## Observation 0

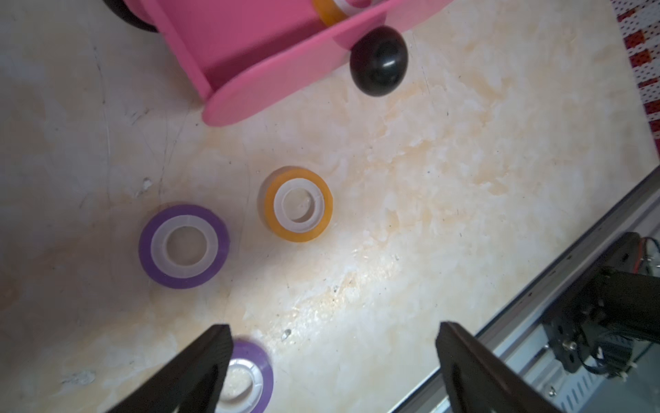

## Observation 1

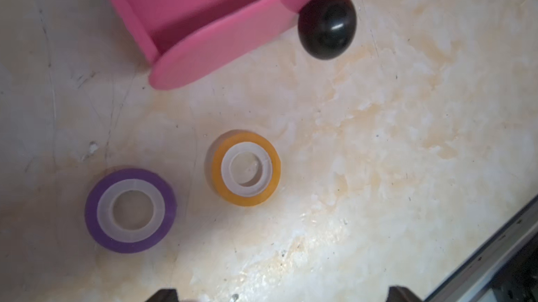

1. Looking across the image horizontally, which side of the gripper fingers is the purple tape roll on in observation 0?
left
